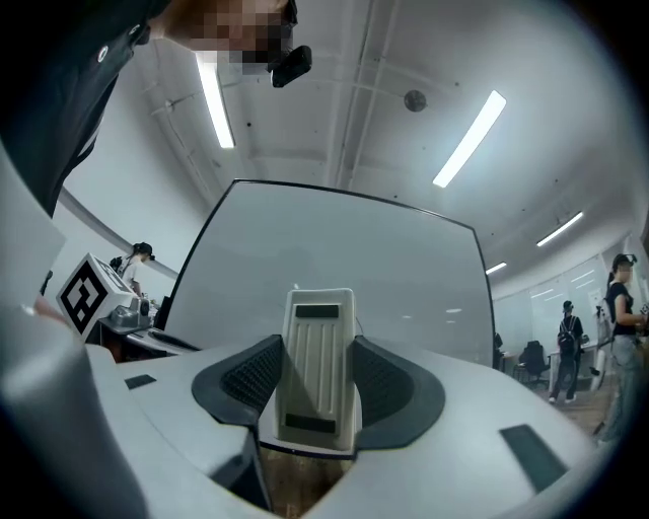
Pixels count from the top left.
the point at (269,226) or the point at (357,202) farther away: The point at (357,202).
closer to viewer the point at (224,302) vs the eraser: The eraser.
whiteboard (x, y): (335,264)
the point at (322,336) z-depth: 10 cm.
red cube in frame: NO.
